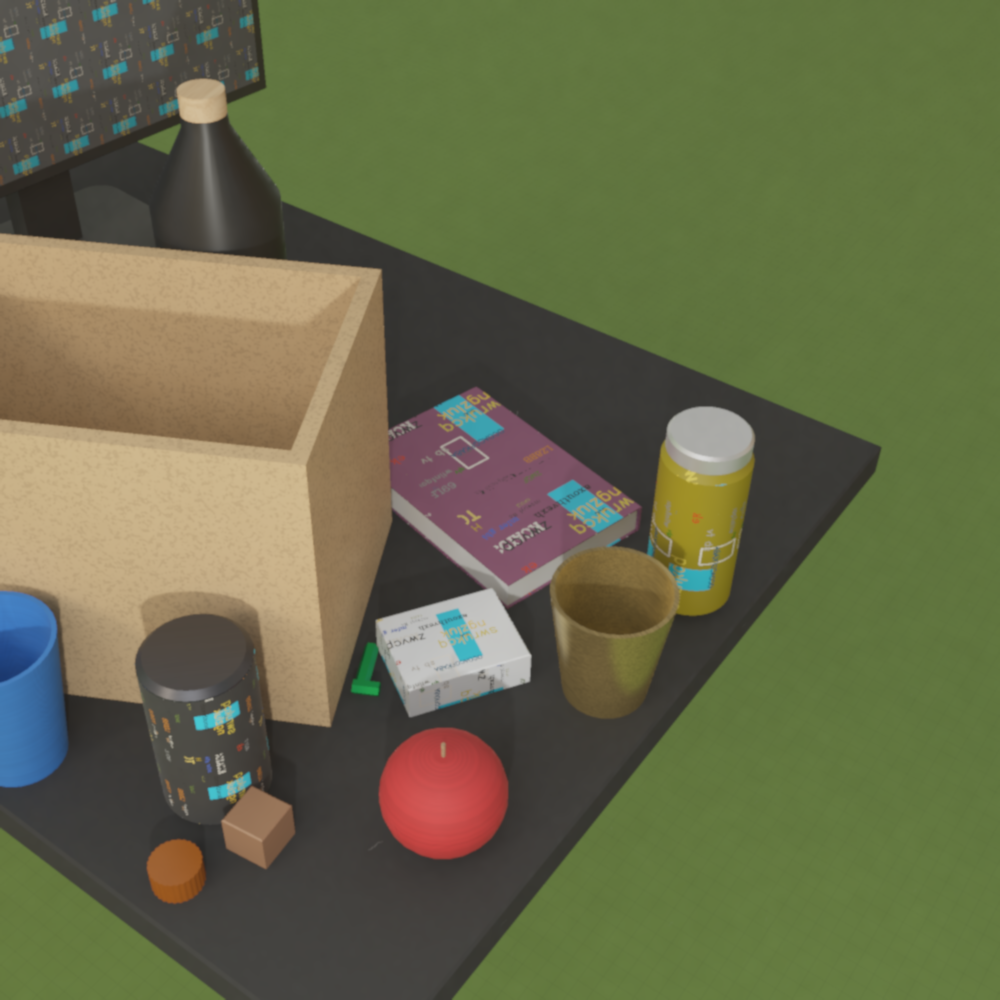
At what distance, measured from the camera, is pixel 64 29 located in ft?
3.87

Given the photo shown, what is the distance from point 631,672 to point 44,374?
0.47 metres

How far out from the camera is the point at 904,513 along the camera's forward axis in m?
2.16

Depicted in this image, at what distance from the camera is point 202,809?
2.650 ft

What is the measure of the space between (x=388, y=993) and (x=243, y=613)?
0.23 m

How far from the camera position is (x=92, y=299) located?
920 millimetres

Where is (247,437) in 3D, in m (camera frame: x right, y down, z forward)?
(-0.181, -0.045, 0.982)

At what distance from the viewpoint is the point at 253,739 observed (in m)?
0.79

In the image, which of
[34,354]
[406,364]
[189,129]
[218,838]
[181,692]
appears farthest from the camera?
[406,364]

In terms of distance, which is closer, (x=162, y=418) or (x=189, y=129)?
(x=189, y=129)

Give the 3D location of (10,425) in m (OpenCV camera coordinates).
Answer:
(-0.271, -0.041, 0.757)

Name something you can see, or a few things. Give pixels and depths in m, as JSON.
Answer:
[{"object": "can", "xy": [204, 714], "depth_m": 0.752}, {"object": "hex key", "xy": [366, 673], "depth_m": 0.905}]

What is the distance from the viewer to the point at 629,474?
107.7 centimetres

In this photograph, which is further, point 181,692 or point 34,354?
point 34,354

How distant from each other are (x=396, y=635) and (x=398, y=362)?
348mm

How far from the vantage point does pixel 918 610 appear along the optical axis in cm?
200.1

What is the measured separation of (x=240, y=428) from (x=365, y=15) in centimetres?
290.1

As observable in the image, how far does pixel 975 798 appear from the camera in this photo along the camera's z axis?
175.0 centimetres
